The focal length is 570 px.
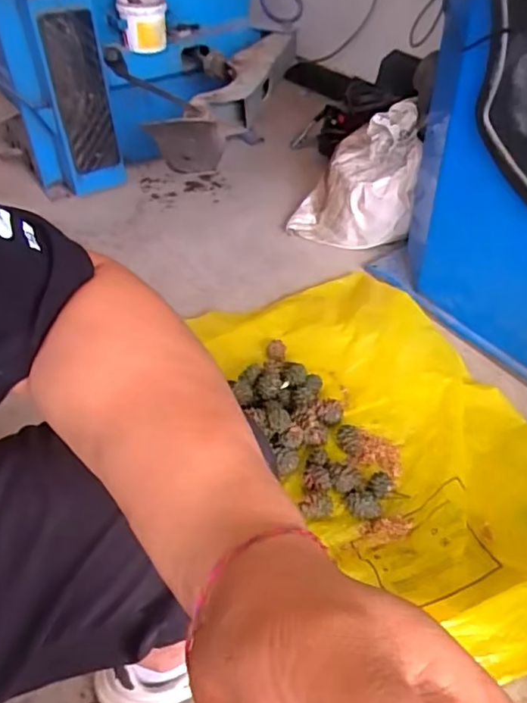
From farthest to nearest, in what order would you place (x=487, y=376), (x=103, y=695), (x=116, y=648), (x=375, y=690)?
(x=487, y=376) → (x=103, y=695) → (x=116, y=648) → (x=375, y=690)

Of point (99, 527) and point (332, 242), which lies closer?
point (99, 527)

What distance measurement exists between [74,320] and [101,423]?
0.068 m

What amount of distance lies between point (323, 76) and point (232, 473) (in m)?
2.097

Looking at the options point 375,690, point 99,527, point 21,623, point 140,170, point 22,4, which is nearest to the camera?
point 375,690

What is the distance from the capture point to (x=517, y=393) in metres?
1.080

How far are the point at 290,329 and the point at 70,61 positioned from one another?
2.744 ft

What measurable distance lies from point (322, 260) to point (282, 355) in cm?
38.5

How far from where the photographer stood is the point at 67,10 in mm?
1280

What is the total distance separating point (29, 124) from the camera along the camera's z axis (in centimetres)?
148.0

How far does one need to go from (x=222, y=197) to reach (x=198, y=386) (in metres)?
1.421

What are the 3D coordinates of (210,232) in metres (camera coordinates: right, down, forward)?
(-0.139, -0.315, 1.525)

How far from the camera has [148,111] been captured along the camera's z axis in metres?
1.486

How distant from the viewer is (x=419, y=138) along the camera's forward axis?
4.167 ft

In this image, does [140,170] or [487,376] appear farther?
[140,170]

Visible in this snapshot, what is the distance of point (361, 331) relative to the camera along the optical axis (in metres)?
1.146

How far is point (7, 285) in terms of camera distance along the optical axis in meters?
0.285

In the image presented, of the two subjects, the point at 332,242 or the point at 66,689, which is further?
the point at 332,242

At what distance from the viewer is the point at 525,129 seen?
87.0cm

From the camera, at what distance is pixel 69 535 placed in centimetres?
32.6

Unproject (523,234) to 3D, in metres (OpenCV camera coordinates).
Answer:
(0.458, -0.206, 0.997)

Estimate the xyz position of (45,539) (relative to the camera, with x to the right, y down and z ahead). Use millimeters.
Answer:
(-126, 109, 332)

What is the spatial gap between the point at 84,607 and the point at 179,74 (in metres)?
1.539
